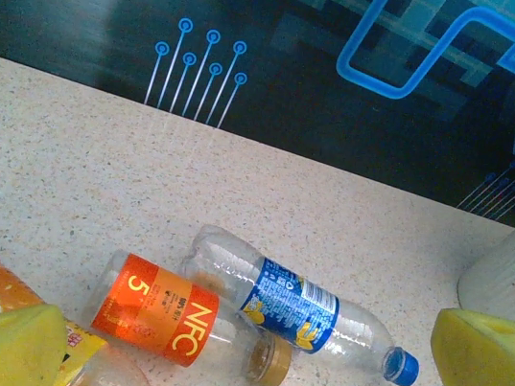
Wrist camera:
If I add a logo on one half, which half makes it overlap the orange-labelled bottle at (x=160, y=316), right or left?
left

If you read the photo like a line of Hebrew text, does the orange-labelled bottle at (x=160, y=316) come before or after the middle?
after

